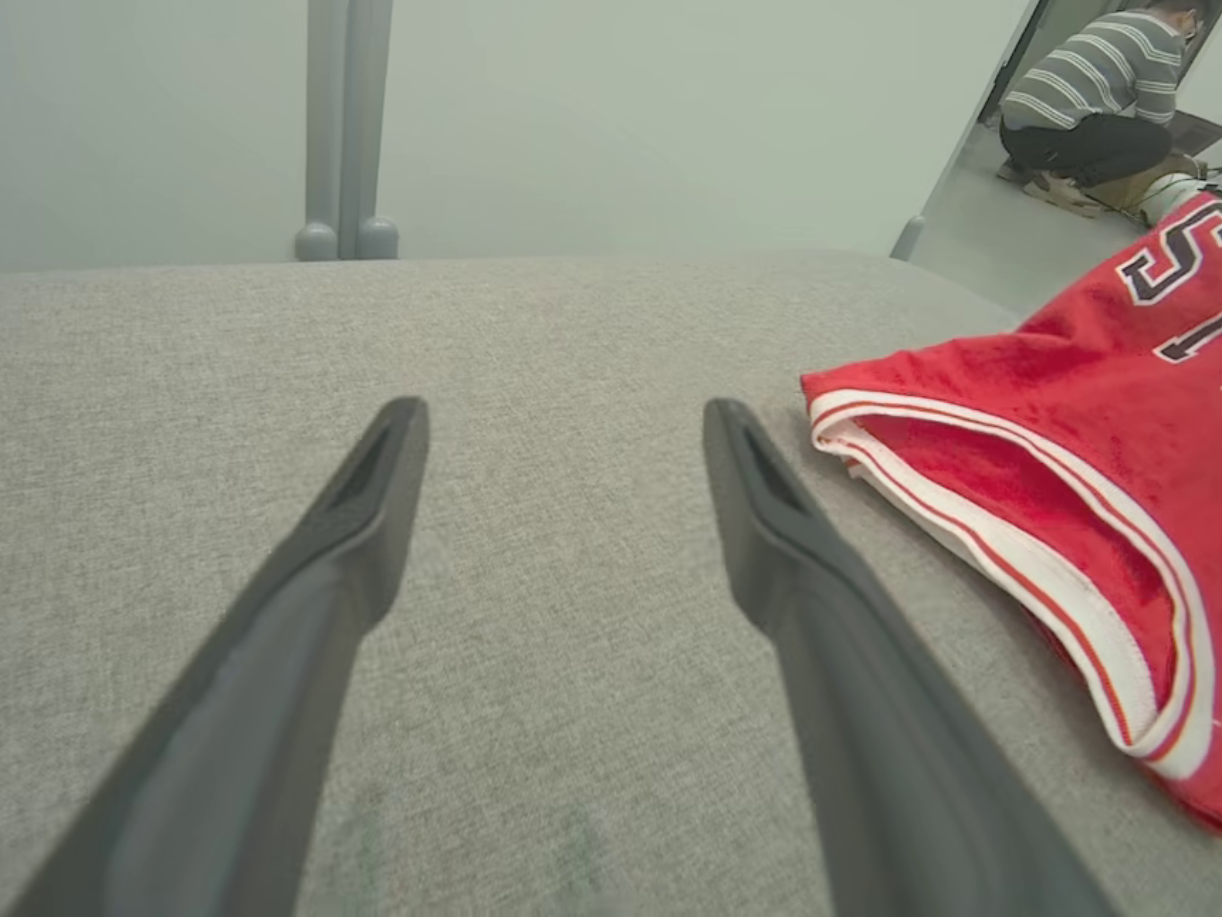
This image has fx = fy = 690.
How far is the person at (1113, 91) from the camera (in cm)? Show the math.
Physical size ≈ 53.1 cm
Opposite edges: (1070, 38), (1164, 153)
Size in pixels = sqrt((1164 - 1070)^2 + (153 - 38)^2) = 149 px
Distance = focal length * physical size / size in pixels = 690 * 53.1 / 149 = 245.9 cm
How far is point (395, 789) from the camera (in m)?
0.152
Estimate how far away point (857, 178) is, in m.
1.003
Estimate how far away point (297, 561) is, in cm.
7.9
